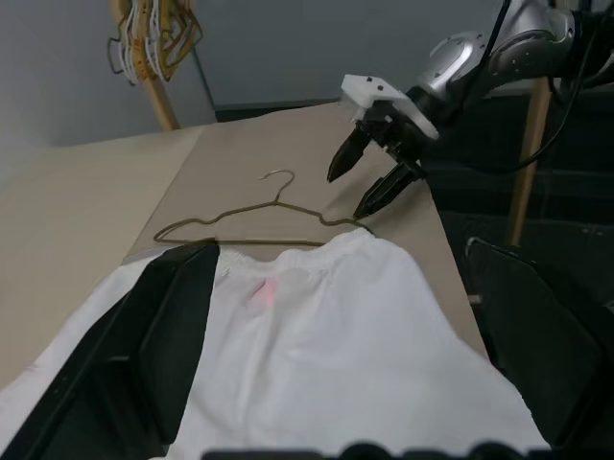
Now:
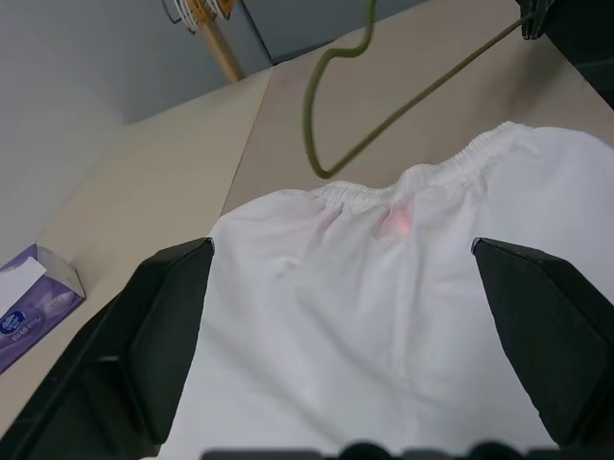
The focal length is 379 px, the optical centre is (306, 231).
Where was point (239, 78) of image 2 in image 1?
[173, 127]
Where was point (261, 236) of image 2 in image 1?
hidden
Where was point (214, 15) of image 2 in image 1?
[155, 76]
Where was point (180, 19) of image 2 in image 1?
[122, 71]
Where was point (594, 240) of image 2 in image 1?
[394, 330]
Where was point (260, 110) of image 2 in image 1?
[183, 165]
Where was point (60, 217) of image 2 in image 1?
out of view
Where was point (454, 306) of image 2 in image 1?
[291, 369]
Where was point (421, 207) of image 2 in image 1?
[286, 285]
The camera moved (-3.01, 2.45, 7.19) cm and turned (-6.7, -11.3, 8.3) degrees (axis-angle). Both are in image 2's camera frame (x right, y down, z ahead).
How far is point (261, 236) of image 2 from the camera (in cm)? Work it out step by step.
Same point in image 1: hidden, so can't triangulate
Depth by eye ≈ 33.4 cm
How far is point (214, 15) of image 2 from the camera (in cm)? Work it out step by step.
Same point in image 1: (155, 76)
Lens distortion: small
With the camera's turn undone = (155, 76) rotated by (6.7, 11.3, -8.3) degrees = (208, 52)
Shift in y = 52 - 15 = 37 px
Pixels from centre = 52 - 231 = -179 px
Depth = (focal length · move down - pixels from centre · move ahead) / shift = (379 · 2.45 - (-179) · 7.19) / 37 = (928.55 - (-1287.01)) / 37 = 2215.56 / 37 = 59.9 cm
